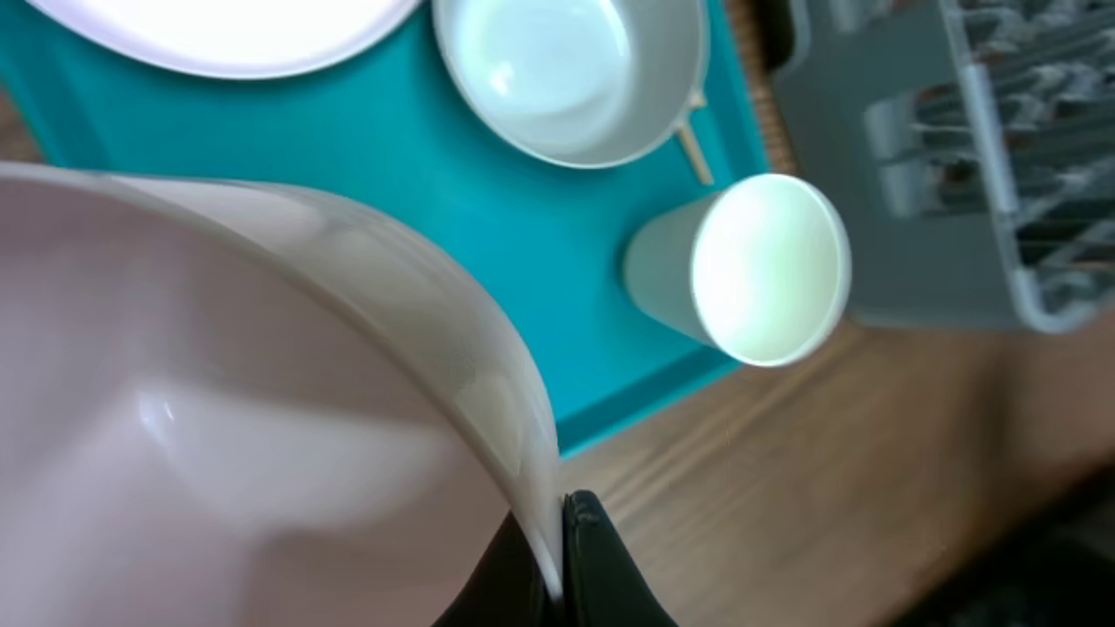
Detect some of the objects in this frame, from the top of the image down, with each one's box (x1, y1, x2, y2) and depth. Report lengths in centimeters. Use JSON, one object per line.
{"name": "teal tray", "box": [0, 0, 767, 456], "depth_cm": 25.7}
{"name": "white bowl", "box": [434, 0, 707, 169], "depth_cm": 28.1}
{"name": "gray plastic basket", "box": [768, 0, 1115, 333], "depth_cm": 24.9}
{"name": "white cup", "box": [624, 174, 852, 367], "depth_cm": 27.2}

